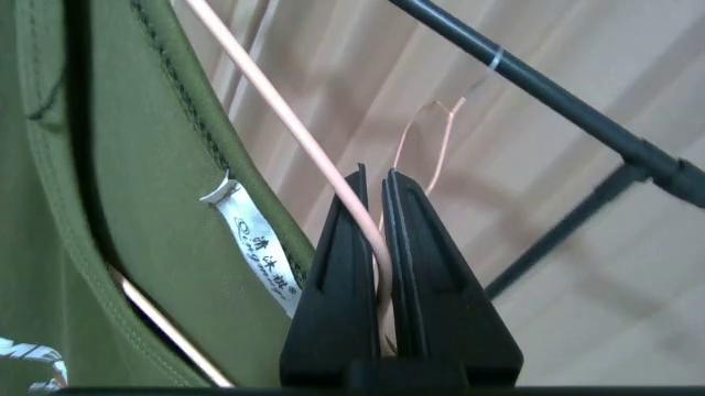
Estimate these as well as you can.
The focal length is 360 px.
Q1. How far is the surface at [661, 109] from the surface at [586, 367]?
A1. The surface at [586, 367] lies at a distance from the surface at [661, 109] of about 22.4 inches.

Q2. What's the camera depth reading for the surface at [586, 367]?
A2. From the lens, the surface at [586, 367] is about 30.1 inches away.

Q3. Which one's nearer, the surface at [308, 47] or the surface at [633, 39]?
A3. Of the two, the surface at [308, 47] and the surface at [633, 39], the one nearest the camera is the surface at [633, 39].

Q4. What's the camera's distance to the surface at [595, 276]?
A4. From where the picture was taken, the surface at [595, 276] is about 25.9 inches away.

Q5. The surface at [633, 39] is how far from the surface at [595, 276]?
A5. The estimated distance from the surface at [633, 39] to the surface at [595, 276] is 16.4 inches.

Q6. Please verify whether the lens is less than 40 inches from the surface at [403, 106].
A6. yes

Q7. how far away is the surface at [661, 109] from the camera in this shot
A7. The distance between the lens and the surface at [661, 109] is 19.5 inches.

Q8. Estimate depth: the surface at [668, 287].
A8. From the viewpoint of this photo, the surface at [668, 287] is 24.5 inches away.

